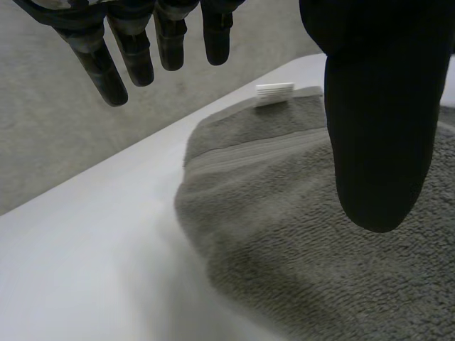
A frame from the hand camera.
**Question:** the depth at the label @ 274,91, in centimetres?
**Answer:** Around 33.2cm.

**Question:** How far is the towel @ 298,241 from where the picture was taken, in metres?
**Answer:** About 0.189m from the camera.

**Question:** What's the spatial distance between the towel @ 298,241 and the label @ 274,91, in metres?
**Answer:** Estimated: 0.203m.

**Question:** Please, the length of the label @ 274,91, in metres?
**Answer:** Somewhere around 0.046m.

